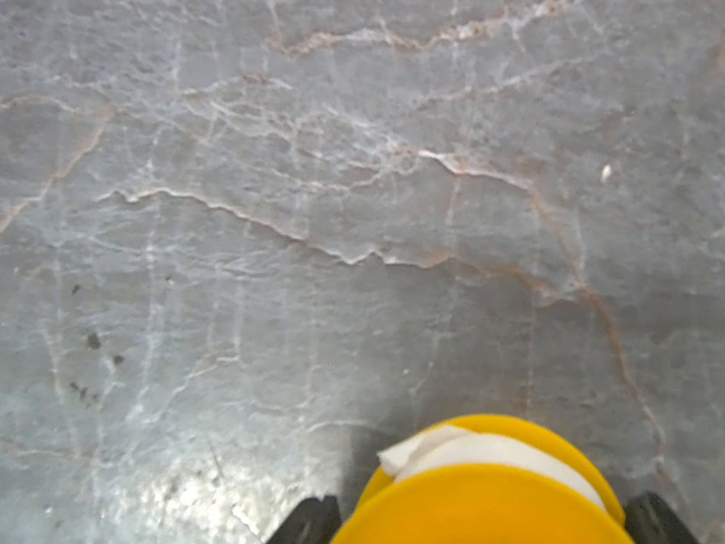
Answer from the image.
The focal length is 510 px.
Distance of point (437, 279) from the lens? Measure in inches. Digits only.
4.1

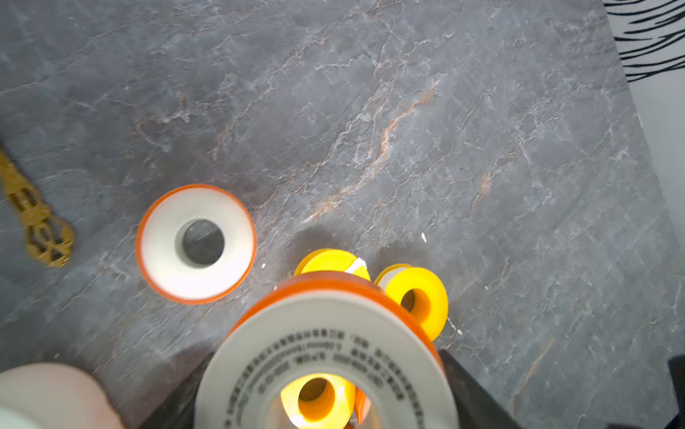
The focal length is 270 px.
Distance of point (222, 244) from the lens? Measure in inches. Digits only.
7.8

